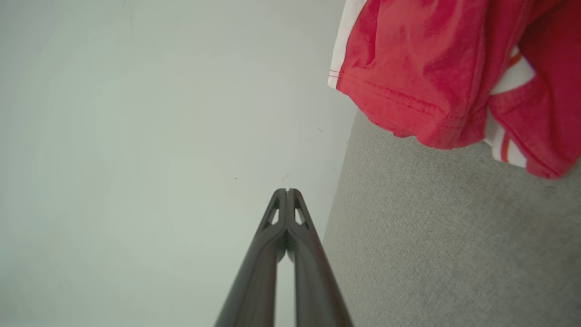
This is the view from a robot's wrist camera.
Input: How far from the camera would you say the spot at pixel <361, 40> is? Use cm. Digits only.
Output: 15.4
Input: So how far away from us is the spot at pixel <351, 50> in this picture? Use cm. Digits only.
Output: 16.4
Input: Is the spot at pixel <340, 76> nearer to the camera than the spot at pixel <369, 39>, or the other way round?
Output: spot at pixel <369, 39>
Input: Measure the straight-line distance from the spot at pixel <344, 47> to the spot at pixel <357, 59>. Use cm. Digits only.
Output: 1.9
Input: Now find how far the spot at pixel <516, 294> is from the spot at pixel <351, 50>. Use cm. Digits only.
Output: 18.8
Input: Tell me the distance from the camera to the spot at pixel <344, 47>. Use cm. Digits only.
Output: 16.9
